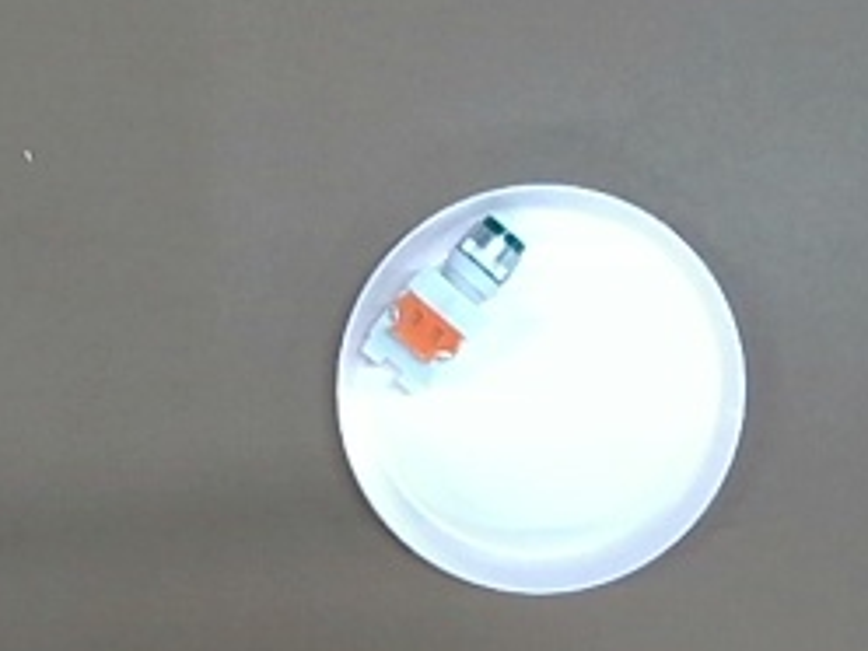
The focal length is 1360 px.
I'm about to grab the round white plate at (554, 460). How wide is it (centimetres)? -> 18.5 cm
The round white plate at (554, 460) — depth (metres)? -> 0.629 m
